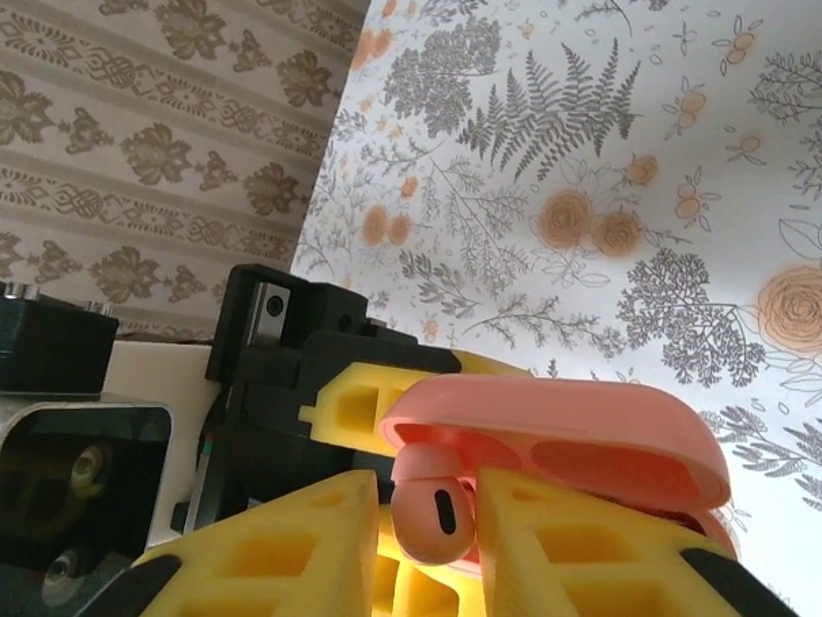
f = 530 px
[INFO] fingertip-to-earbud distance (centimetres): 0.5
